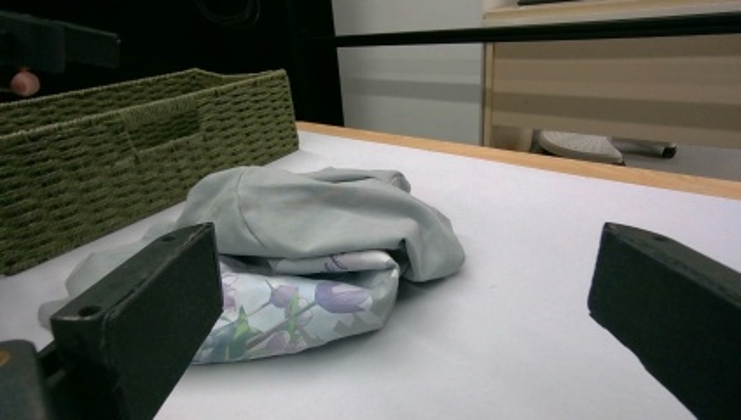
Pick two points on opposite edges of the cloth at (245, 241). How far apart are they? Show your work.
True span: about 12.6 cm
Endpoints: (235, 168), (262, 355)
Span in the image = sqrt((262 - 235)^2 + (355 - 168)^2) = 189 px
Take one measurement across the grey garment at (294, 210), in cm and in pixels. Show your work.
True span: about 19.3 cm
Endpoints: (190, 195), (453, 233)
Span in the image = sqrt((453 - 190)^2 + (233 - 195)^2) = 266 px
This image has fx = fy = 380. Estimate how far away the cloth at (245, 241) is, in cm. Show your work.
Depth = focal length * true span / span in the image = 380 * 12.6 / 189 = 25.3 cm
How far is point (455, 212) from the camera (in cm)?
36.7
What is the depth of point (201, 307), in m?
0.084
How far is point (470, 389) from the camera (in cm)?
20.1
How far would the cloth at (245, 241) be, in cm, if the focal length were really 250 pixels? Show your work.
Depth = focal length * true span / span in the image = 250 * 12.6 / 189 = 16.7 cm
